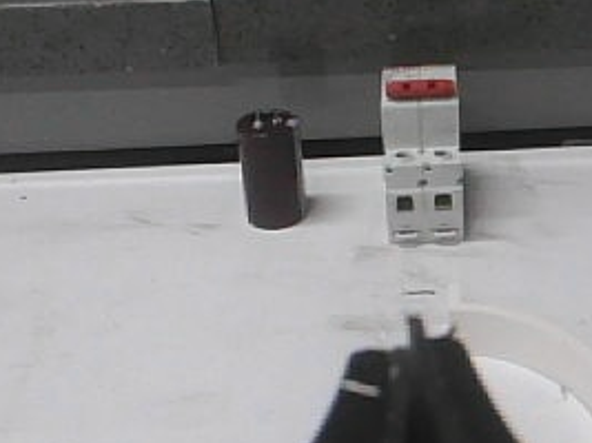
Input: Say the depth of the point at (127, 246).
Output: Roughly 534 mm.
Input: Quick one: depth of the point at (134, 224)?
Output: Roughly 553 mm.
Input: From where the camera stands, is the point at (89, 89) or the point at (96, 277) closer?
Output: The point at (96, 277).
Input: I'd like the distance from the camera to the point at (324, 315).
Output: Roughly 468 mm.
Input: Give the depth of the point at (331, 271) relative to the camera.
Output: Roughly 497 mm.
